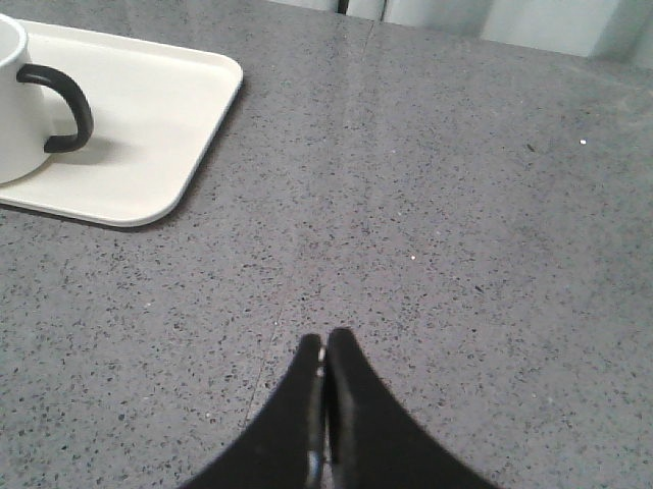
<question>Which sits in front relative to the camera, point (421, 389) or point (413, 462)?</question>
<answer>Point (413, 462)</answer>
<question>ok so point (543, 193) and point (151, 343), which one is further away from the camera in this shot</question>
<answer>Point (543, 193)</answer>
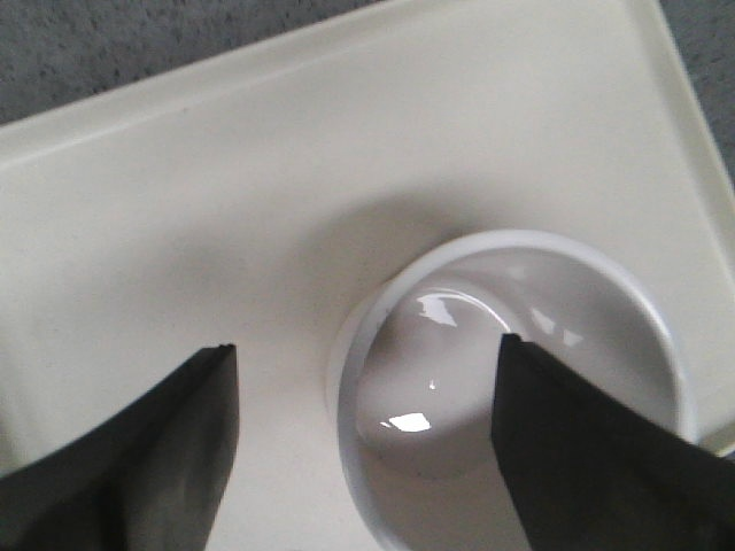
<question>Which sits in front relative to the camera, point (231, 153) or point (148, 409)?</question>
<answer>Point (148, 409)</answer>
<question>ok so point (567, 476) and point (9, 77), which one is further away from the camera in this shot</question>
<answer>Point (9, 77)</answer>
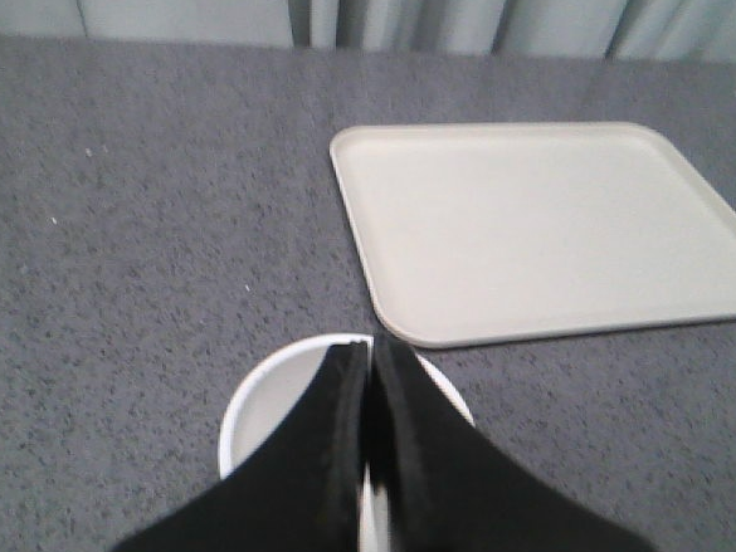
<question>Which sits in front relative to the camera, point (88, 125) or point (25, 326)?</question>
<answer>Point (25, 326)</answer>
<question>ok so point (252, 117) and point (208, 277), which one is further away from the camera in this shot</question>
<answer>Point (252, 117)</answer>
